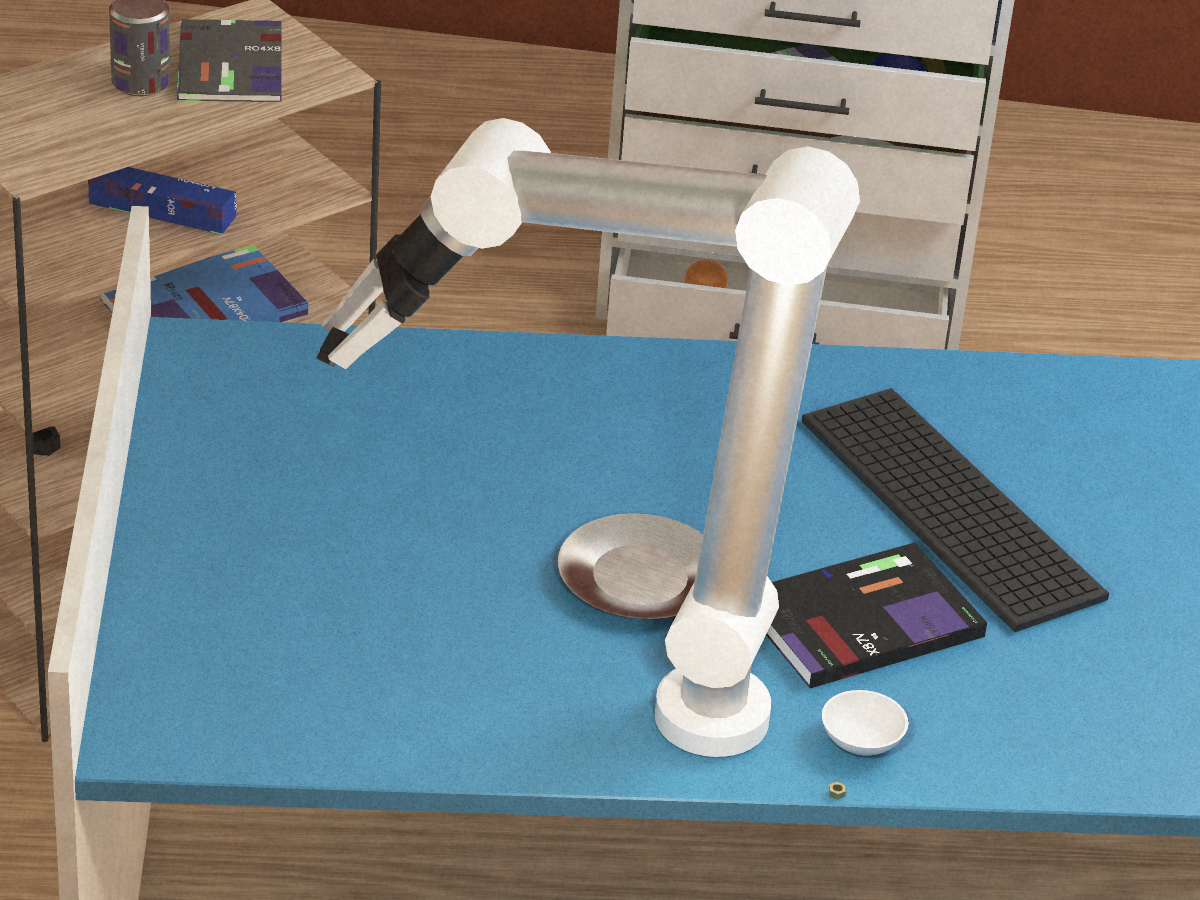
Estimate the real-world distance between the surface at (61, 898) and the keyboard near (955, 510). Tell me briefly.
Answer: roughly 1.10 m
Guess how far the bowl near (864, 722) is from the lens. Tell me briefly.
Answer: Approximately 3.38 m.
Less than 5 m between the lens and the plate near (632, 564)?
Answer: Yes
How far does the book near (869, 615) lie from the point of view of this shot? Tell me briefly.
Answer: 3.50 m, roughly.
Tell me how far into the scene the surface at (892, 683) sits, measured from the camera. Tell me briefly.
Answer: Depth: 3.44 m.
Depth reading at the keyboard near (955, 510)? Tell me briefly.
Answer: 3.67 m.
Is the surface at (757, 227) nearer the camera than the surface at (946, 868), or is it the reverse? Answer in a sentence.
Answer: The surface at (757, 227) is nearer.
camera to the surface at (61, 898) distance pls
Tell me briefly.
Answer: Roughly 3.32 m.
